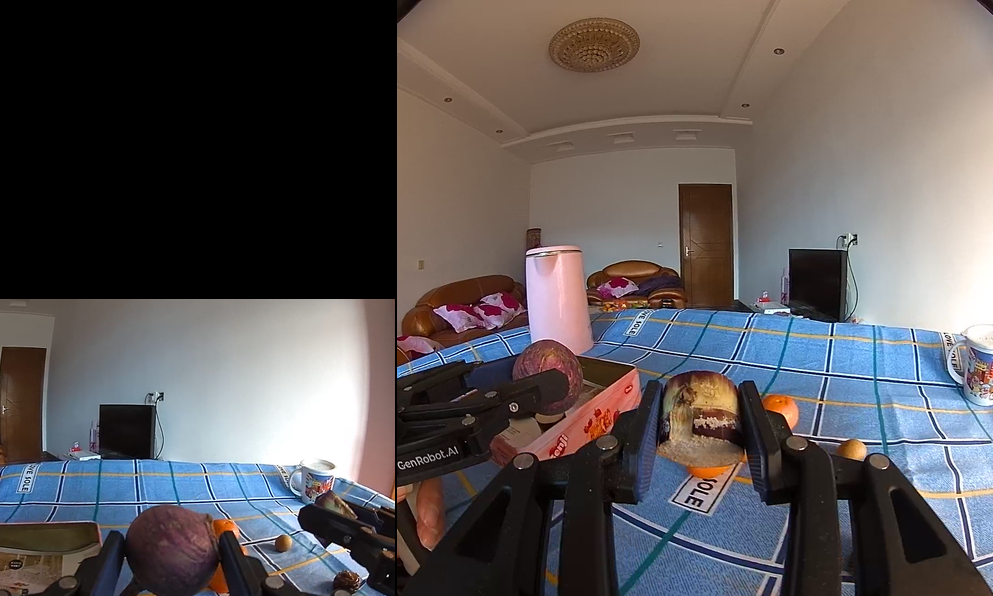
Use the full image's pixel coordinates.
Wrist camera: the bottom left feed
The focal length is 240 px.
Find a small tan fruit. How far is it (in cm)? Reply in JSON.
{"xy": [282, 543], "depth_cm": 30.8}
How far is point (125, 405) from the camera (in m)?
1.888
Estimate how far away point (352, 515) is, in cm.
12.7
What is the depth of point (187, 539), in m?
0.101
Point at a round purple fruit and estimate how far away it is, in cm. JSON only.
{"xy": [172, 553], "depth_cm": 9.7}
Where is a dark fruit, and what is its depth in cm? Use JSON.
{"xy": [347, 579], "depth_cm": 20.8}
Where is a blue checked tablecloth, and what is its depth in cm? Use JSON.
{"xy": [178, 490], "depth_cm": 49.1}
